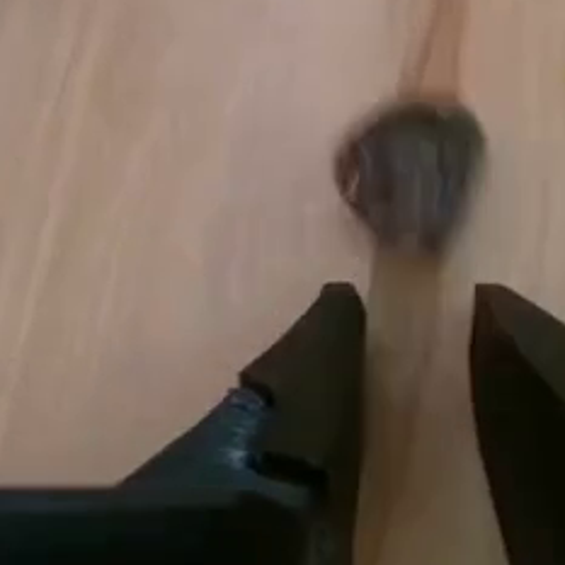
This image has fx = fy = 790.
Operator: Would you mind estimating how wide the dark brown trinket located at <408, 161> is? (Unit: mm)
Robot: 20 mm
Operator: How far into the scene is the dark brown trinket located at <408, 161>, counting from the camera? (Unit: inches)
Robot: 4.4 in
